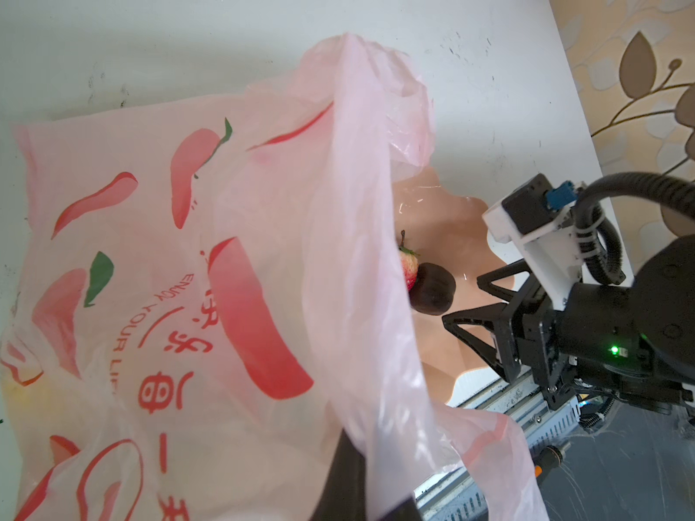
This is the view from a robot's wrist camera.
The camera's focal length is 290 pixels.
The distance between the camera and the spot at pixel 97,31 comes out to 312 millimeters.
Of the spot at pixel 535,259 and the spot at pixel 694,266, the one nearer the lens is the spot at pixel 694,266.
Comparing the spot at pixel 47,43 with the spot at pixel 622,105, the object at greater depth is the spot at pixel 622,105.
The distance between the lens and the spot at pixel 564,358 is 227 millimeters.
